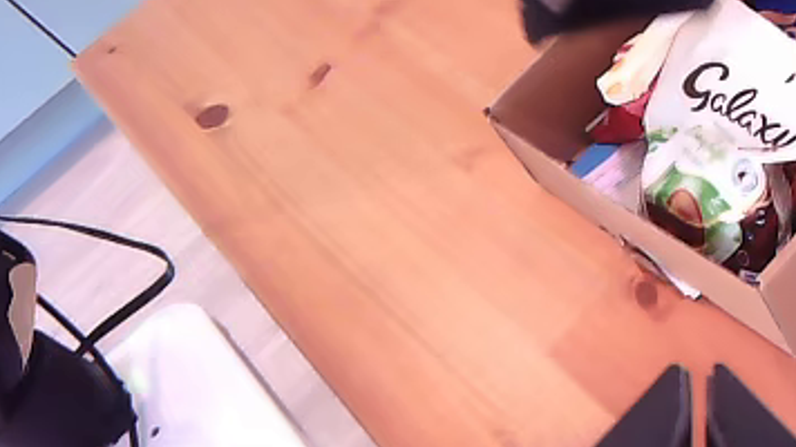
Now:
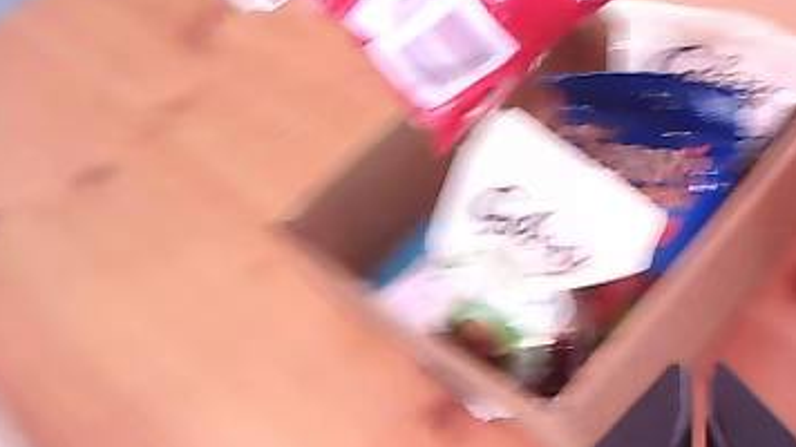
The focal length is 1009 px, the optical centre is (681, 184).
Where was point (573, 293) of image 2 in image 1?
[775, 171]
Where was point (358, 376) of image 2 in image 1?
[566, 253]
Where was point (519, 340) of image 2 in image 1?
[725, 214]
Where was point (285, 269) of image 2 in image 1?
[493, 155]
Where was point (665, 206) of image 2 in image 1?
out of view
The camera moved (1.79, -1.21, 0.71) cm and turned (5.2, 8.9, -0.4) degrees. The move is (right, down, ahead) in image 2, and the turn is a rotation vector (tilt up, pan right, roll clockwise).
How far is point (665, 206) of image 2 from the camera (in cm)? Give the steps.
Same point in image 1: out of view, so can't triangulate
Depth by eye: about 46.2 cm
